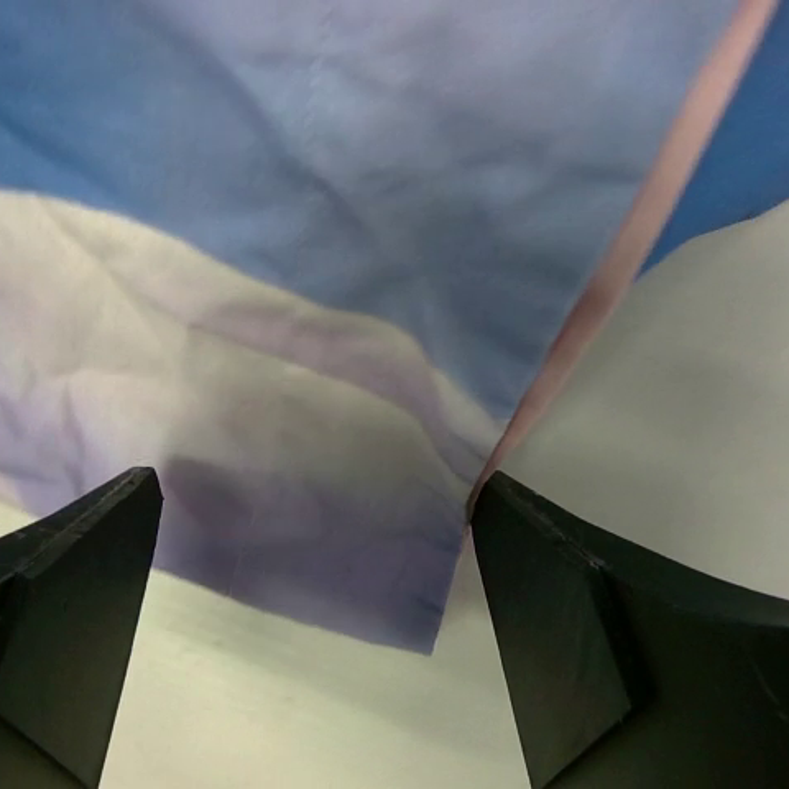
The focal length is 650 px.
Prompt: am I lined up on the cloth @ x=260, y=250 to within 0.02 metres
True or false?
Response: False.

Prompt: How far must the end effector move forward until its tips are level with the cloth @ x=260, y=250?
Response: 3.2 centimetres.

